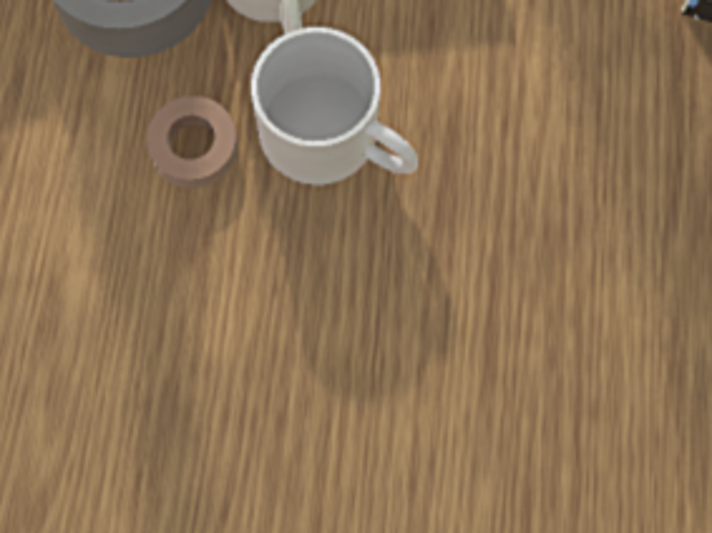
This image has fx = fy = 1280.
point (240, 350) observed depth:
83 cm
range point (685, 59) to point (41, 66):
45 cm
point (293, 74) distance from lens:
86 cm
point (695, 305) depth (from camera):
84 cm
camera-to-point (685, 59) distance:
88 cm
